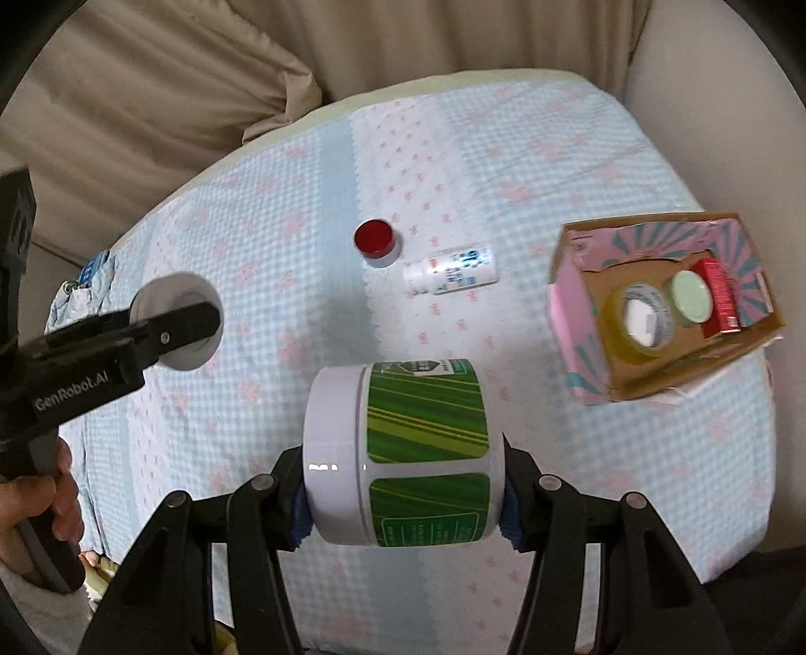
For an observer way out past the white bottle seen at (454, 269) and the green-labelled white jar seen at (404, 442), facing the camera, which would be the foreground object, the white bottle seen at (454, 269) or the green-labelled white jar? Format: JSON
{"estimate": "the white bottle"}

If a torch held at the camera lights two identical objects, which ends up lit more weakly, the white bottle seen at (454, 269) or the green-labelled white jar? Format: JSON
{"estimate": "the white bottle"}

